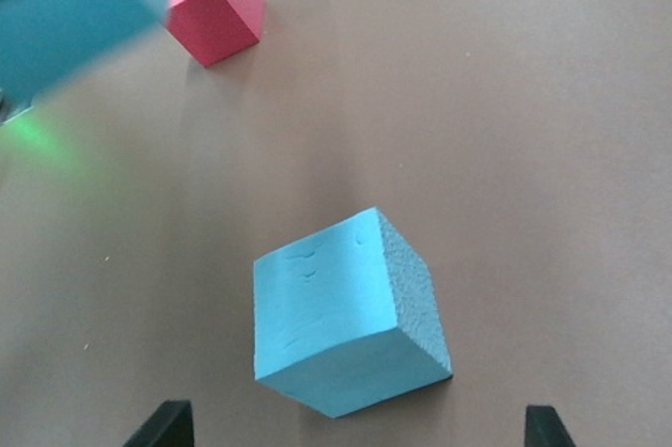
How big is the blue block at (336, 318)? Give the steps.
True size ≈ 8.3 cm
Edge pixels: (256, 348), (431, 285)
Apparent size = sqrt((431 - 256)^2 + (348 - 285)^2) = 186 px
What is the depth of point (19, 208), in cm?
48.1
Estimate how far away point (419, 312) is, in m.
0.235
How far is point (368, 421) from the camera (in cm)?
25.0
